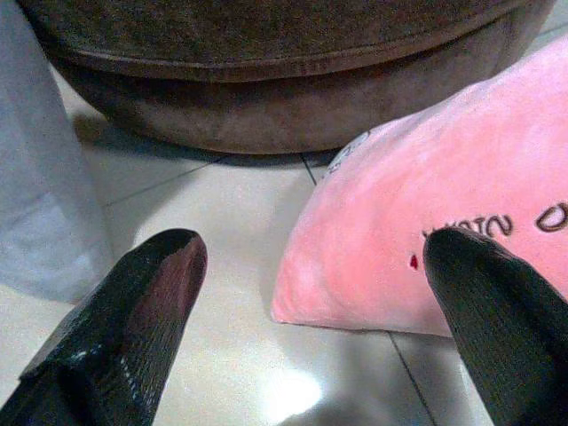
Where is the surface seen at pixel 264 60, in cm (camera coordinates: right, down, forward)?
(-1.7, -13.6, 32.2)

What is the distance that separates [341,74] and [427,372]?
30.8 centimetres

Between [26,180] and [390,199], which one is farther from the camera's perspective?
[26,180]

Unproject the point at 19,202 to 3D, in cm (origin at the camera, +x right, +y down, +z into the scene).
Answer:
(-25.1, -1.1, 34.4)

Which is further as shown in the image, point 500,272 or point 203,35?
point 203,35

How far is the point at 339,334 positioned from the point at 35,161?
0.34 m

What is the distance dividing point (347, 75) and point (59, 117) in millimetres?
296

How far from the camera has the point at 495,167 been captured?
0.612ft

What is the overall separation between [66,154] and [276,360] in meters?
0.31

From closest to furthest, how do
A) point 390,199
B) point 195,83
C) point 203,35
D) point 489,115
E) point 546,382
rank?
1. point 546,382
2. point 489,115
3. point 390,199
4. point 203,35
5. point 195,83

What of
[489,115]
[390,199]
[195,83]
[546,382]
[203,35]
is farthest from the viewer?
[195,83]

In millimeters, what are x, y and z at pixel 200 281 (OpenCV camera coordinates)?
(-24, 19, 105)

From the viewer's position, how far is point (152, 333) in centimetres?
7.1

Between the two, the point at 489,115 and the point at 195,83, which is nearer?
the point at 489,115

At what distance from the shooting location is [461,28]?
0.32 metres

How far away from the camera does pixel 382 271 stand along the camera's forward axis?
0.26 meters

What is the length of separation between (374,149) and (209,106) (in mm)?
196

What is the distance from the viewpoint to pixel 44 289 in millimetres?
405

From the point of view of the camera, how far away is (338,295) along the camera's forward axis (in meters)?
0.31

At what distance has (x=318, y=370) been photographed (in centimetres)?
37.3

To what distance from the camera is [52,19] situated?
1.043 ft

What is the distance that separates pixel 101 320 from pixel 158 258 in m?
0.02

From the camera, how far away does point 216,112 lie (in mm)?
416
